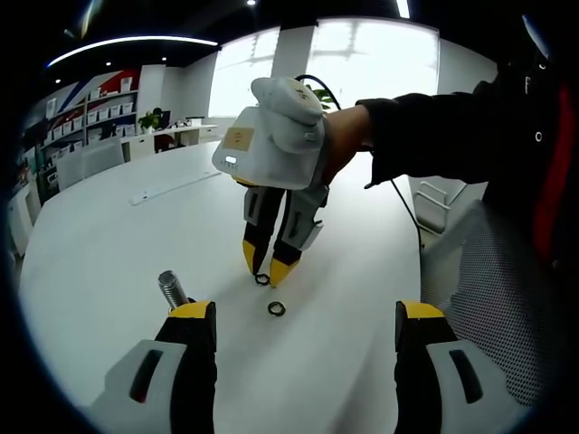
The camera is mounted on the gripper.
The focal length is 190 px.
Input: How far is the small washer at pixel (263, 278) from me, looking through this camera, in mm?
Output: Roughly 229 millimetres.
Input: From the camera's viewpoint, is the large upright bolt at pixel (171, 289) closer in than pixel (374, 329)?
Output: Yes.
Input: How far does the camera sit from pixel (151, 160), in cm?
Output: Roughly 65.9 centimetres.
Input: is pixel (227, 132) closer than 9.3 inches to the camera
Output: Yes.
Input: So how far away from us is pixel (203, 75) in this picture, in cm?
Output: Roughly 312.5 centimetres.
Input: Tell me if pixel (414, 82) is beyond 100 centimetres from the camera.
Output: Yes.
